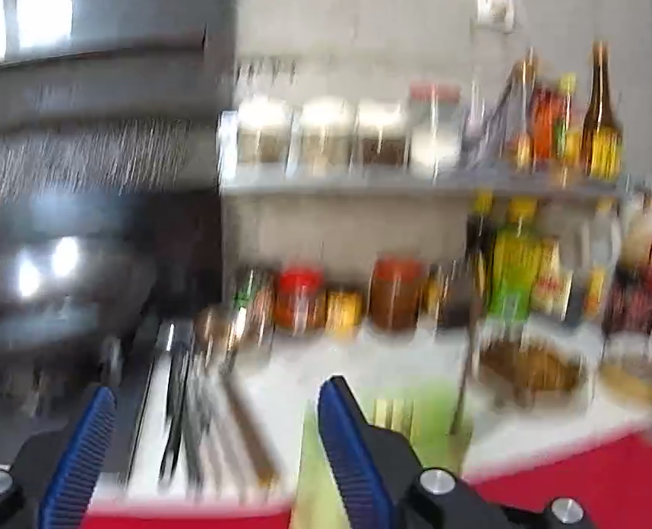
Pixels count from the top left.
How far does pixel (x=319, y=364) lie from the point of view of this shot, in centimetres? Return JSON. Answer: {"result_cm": 72.7}
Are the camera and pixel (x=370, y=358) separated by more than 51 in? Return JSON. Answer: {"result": false}
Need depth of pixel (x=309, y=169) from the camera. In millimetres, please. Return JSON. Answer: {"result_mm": 693}
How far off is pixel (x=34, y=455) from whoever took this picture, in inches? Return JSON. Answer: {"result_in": 3.0}
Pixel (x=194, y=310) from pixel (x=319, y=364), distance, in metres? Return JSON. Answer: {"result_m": 0.253}
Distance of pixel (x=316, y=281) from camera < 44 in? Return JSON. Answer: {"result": true}
